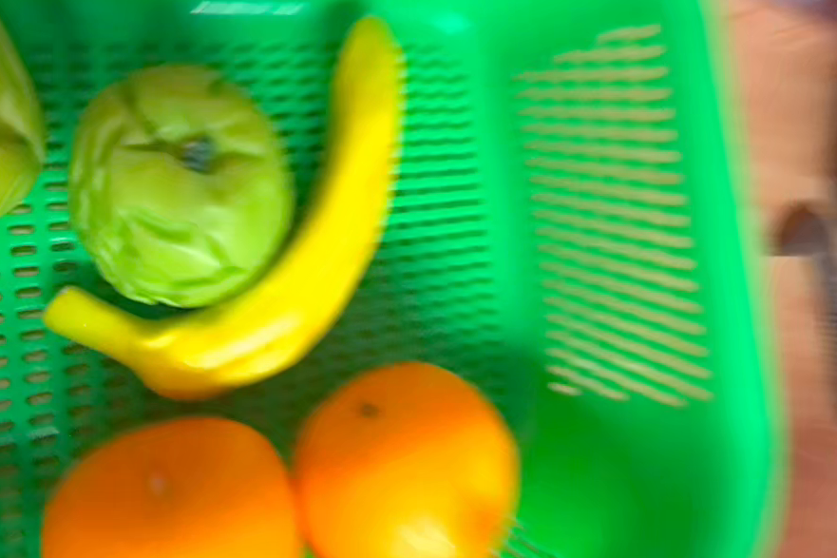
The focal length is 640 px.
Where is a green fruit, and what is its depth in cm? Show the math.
Pixel: (180, 177)
Edge pixels: (81, 237), (278, 135)
Apparent span = √((278 − 81)² + (237 − 135)²) = 222 px
True span ≈ 6.2 cm
Depth = focal length × true span / apparent span = 640 × 6.2 / 222 = 17.9 cm
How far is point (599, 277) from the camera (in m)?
0.259
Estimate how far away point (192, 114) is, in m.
0.181
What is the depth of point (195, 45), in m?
0.246
